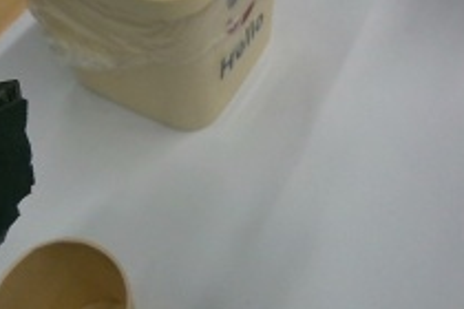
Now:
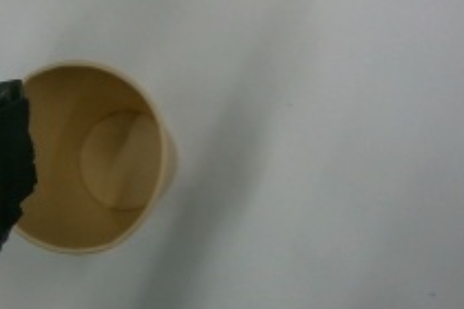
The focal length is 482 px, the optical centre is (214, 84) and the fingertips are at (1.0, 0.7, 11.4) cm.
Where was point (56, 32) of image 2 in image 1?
[59, 229]
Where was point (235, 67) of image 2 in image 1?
[209, 268]
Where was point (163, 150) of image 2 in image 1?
out of view
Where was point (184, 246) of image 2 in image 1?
out of view
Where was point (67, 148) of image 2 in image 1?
out of view
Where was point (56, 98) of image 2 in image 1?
[47, 280]
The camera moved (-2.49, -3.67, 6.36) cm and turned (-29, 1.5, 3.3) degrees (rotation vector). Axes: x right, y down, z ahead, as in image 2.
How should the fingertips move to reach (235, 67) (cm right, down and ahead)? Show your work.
Match in image 1: (209, 268)
Lens distortion: small
Corrected for the turn = (209, 268) rotated by (29, -1.5, -3.3) degrees = (200, 16)
Shift in y = 16 - 67 = -51 px
Pixels from centre = 16 - 84 = -68 px
Depth = (focal length * move down - pixels from centre * move ahead) / shift = (482 * (-3.67) - (-68) * 6.36) / (-51) = (-1768.94 - (-432.48)) / (-51) = -1336.46 / (-51) = 26.2 cm
Right of the camera = (x - centre x) * depth / focal length = (235 - 214) * 26.2 / 482 = 1.1 cm
Down from the camera = (y - centre y) * depth / focal length = (67 - 84) * 26.2 / 482 = -0.9 cm
From the fingertips = (right, down, depth) - fingertips = (1.1, -0.9, 26.2) - (1.0, 0.7, 11.4) = (0.1, -1.6, 14.8) cm
Would closing now pinch that exact spot? no
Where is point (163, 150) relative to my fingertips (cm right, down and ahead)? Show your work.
Match in image 1: out of view, so can't triangulate
Depth ≈ 20.3 cm
Right of the camera = (x - centre x) * depth / focal length = (163 - 214) * 20.3 / 482 = -2.1 cm
Down from the camera = (y - centre y) * depth / focal length = (150 - 84) * 20.3 / 482 = 2.8 cm
From the fingertips = (right, down, depth) - fingertips = (-2.1, 2.8, 20.3) - (1.0, 0.7, 11.4) = (-3.1, 2.1, 8.9) cm
Would closing now pinch that exact spot? no
